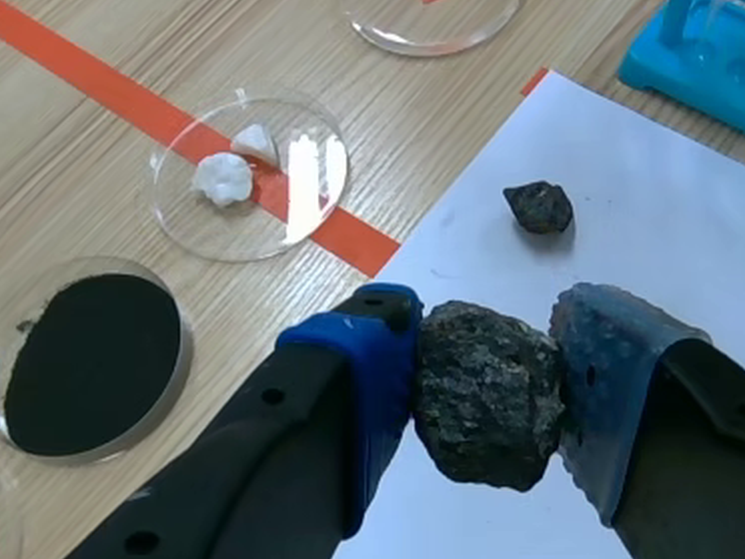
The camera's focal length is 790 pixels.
Question: Can I get the width of the dark rock at (485,393) (cm)? Format: JSON
Answer: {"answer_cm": 2.5}

Question: Report the depth value at the dark rock at (485,393). (Unit: cm) Format: JSON
Answer: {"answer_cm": 12.8}

